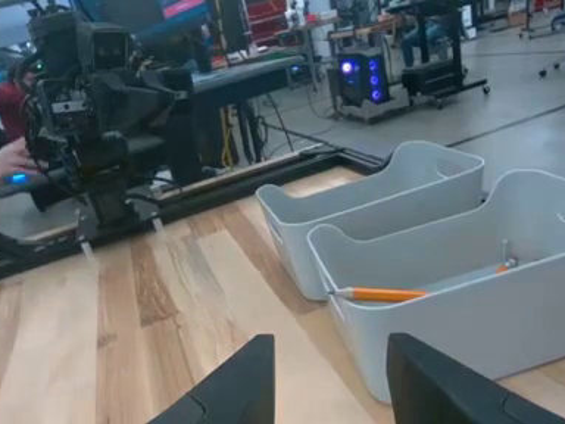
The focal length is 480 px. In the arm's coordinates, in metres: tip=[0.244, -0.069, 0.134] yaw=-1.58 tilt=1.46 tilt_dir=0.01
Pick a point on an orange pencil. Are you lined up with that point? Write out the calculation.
Orange pencil: pixel (374, 293)
Going straight down, the gripper lands: below the picture
Gap right in the picture ≈ 0.027 m
Gap up in the picture ≈ 0.147 m
Picture right, in the arm's axes = (cos(yaw), sin(yaw)) = (cos(-1.58), sin(-1.58)) = (-0.009, -1.000)
Picture up, in the arm's axes = (-sin(yaw), cos(yaw)) = (1.000, -0.009)
Move = gap right × picture right + gap up × picture up = 0.027 × (-0.009, -1.000) + 0.147 × (1.000, -0.009) = (0.147, -0.028) m
Target = tip + move = (0.244, -0.069) + (0.147, -0.028) = (0.391, -0.097) m
Length of the move = √(0.147² + (-0.028)²) = 0.150 m
Lined up (within 0.02 m)? 0.150 ≥ 0.02, so no
